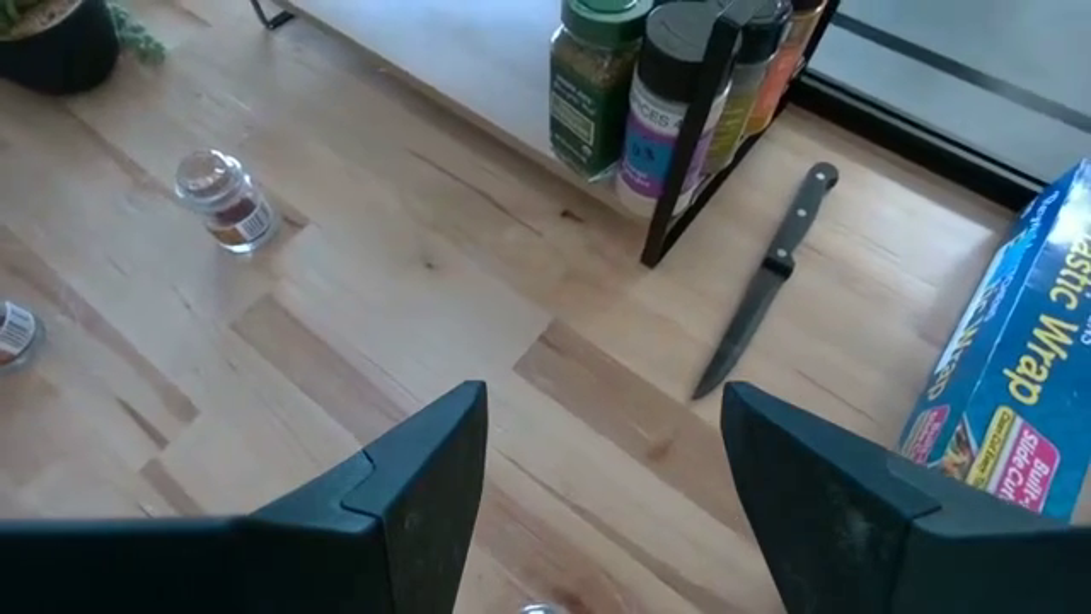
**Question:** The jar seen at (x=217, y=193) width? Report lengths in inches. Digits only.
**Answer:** 1.5

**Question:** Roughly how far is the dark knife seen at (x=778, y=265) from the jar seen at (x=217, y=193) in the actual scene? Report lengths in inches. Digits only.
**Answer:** 13.9

